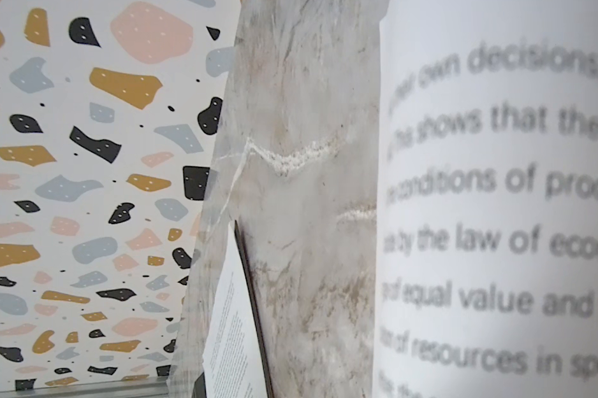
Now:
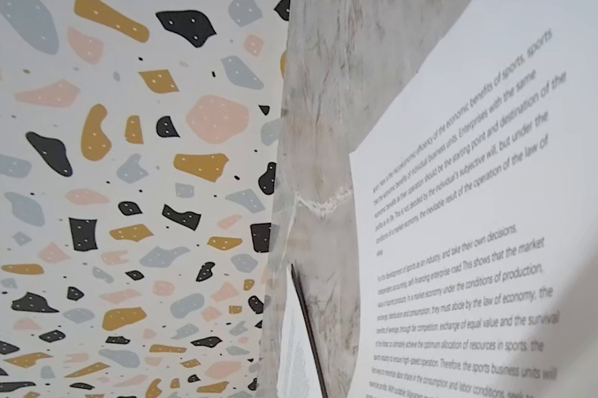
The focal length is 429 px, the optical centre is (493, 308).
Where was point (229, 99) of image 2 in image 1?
[169, 11]
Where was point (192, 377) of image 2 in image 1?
[95, 332]
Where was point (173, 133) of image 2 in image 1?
[92, 40]
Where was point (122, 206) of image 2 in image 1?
[14, 119]
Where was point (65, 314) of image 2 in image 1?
out of view
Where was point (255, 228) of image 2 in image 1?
[189, 171]
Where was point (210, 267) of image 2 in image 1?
[127, 208]
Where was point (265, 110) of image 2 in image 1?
[214, 34]
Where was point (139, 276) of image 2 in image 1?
[33, 208]
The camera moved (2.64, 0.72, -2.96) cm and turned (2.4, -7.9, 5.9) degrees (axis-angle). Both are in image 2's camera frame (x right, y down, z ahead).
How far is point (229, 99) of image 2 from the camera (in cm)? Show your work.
Same point in image 1: (169, 11)
Lens distortion: small, but non-square pixels can throw off triangulation
Depth ≈ 46.0 cm
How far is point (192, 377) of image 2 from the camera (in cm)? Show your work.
Same point in image 1: (95, 332)
Lens distortion: small
With the camera's turn undone = (95, 332) rotated by (-2.4, 7.9, -5.9) degrees = (196, 380)
Shift in x = 196 - 192 = 4 px, too small to triangulate
Depth ≈ 79.4 cm
